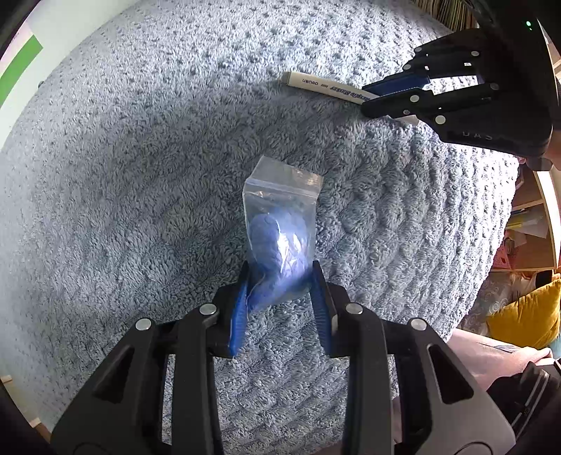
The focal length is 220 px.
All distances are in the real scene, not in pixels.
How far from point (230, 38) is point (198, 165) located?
0.148 metres

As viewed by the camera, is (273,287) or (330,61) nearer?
(273,287)

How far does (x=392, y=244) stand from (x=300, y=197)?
82 mm

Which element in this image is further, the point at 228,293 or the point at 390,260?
the point at 390,260

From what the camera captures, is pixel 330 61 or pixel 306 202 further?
pixel 330 61

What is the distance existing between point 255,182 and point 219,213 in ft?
0.151

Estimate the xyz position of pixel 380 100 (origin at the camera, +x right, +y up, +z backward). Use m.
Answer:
(0.075, 0.089, -0.133)

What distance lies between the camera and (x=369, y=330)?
0.062 m

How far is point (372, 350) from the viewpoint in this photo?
53 millimetres

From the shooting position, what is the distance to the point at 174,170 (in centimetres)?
13.6

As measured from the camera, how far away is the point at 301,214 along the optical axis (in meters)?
0.107

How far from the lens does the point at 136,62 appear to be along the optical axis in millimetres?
148

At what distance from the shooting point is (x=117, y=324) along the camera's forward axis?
11.4cm

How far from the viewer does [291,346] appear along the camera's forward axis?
125 mm

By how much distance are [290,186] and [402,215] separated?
3.77 inches

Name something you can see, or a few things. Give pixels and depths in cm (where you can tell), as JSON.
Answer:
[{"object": "yellow cushion", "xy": [526, 315]}, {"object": "wooden shelf", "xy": [533, 224]}, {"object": "marker", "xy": [325, 85], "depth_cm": 14.4}, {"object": "fluffy blue-grey rug", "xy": [140, 174], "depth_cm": 13.3}, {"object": "green strip", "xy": [21, 70]}, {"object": "small clear plastic bag", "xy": [280, 209]}]

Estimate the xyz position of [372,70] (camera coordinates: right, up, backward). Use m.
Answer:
(0.091, 0.149, -0.166)

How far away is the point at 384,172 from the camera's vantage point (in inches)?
5.87
